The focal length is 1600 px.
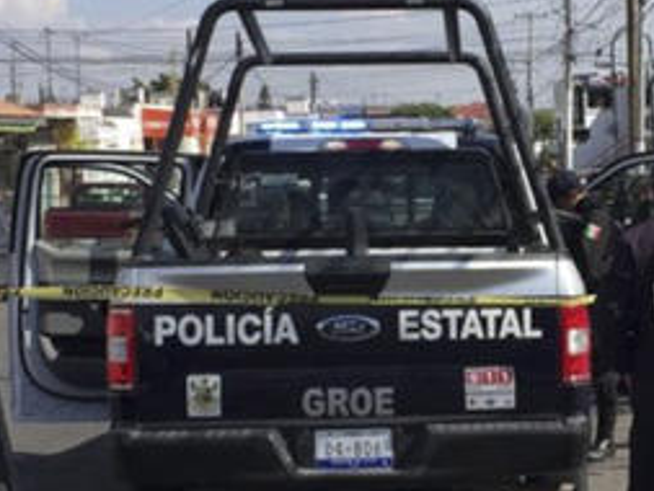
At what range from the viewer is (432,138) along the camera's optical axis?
8.27 meters

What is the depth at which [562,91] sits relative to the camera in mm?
52791

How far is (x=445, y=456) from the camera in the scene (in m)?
6.25

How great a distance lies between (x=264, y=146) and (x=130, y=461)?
228cm

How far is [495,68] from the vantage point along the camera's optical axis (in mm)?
6845

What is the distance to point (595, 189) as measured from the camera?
32.8 feet

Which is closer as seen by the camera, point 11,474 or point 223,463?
point 11,474

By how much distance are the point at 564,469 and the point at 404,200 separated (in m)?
2.01

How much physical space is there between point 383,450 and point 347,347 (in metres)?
0.43

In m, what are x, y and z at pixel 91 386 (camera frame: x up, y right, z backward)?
(-0.71, -1.18, -8.07)

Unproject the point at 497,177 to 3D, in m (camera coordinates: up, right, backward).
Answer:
(0.34, 0.85, -7.94)

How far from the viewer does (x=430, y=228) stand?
307 inches

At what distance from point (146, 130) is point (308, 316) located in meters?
51.6

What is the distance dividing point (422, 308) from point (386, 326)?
0.16 meters

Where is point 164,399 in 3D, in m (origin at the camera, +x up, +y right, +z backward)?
(-0.61, -0.64, -6.37)

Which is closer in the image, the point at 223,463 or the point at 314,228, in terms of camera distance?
the point at 223,463

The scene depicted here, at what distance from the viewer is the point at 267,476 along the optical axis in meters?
6.30

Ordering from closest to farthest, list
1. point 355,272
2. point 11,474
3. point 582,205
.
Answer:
point 11,474 → point 355,272 → point 582,205

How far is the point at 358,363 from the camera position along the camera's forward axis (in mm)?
6333

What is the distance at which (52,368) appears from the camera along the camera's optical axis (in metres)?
8.13

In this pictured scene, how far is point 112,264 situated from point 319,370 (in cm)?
307

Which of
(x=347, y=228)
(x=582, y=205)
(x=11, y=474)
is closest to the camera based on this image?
(x=11, y=474)

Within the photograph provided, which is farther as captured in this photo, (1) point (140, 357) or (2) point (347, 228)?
(2) point (347, 228)
